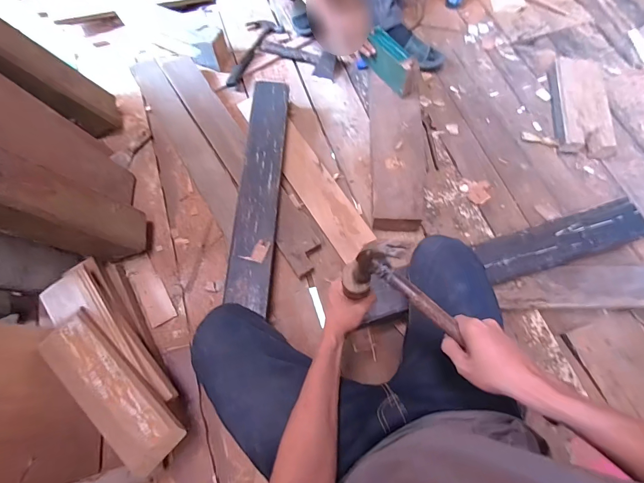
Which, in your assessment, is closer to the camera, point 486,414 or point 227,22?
point 486,414

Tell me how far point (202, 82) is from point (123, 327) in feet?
2.405

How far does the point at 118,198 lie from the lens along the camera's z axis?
905 mm

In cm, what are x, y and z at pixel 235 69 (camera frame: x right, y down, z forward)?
(-26.9, -54.4, 112.5)

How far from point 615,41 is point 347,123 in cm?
99.4

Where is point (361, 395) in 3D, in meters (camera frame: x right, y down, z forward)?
(0.065, 0.247, 0.547)

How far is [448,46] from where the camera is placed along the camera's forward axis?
1.200 meters

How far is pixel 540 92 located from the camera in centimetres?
109.9

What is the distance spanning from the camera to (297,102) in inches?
43.69

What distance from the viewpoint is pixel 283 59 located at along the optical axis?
3.829 ft

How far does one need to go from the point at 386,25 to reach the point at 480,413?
1.111 meters

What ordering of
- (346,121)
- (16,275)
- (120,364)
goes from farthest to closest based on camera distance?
(346,121)
(16,275)
(120,364)

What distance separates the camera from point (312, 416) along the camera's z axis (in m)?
0.449

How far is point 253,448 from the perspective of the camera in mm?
508

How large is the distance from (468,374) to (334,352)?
207 mm

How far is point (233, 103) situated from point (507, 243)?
2.936 ft

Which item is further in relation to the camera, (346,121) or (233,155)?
(346,121)

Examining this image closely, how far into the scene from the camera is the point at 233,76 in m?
1.118

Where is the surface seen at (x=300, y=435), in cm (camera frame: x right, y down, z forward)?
(-2.5, 24.3, 42.7)

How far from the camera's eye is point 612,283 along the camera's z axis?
30.22 inches

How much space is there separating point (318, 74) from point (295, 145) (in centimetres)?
28.9

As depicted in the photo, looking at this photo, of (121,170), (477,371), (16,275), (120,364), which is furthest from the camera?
(121,170)

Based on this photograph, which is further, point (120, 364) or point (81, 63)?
point (81, 63)
